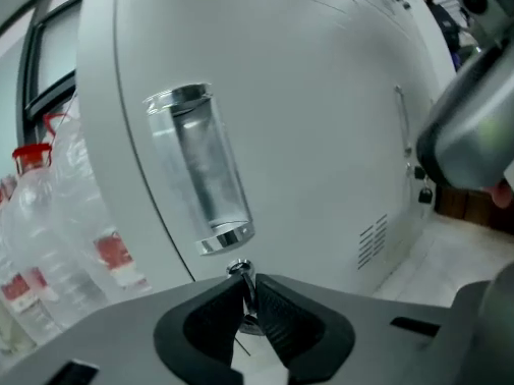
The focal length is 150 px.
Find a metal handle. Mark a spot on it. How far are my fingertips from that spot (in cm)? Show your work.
Where the fingertips would meet: pixel (260, 272), depth ≈ 11.0 cm
Metal handle: pixel (190, 140), depth ≈ 9.9 cm
Ahead = object depth - fingertip depth = 9.9 - 11.0 = -1.1 cm
Right of the fingertips ≈ -4.9 cm
Down from the fingertips ≈ -9.7 cm
Straight-line distance = √(ahead² + right² + down²) = √((-1.1)² + (-4.9)² + (-9.7)²) = 10.9 cm
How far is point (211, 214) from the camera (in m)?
0.110
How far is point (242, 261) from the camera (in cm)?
12.2
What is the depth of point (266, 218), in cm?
12.2
